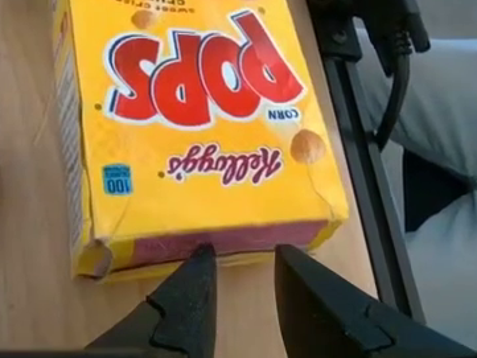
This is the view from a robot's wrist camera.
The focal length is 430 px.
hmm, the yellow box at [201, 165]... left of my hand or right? left
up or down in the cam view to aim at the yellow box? up
